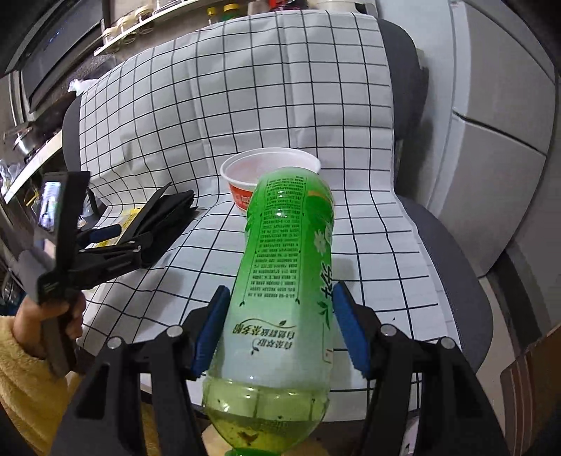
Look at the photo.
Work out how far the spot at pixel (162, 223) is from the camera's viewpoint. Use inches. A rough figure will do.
11 inches
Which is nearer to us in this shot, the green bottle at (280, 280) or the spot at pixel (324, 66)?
The green bottle at (280, 280)
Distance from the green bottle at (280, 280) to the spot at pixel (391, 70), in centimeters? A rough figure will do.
37 centimeters
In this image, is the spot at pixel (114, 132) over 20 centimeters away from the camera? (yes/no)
Yes
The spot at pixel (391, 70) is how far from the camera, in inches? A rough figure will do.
10 inches
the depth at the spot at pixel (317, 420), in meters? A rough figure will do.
0.06 meters
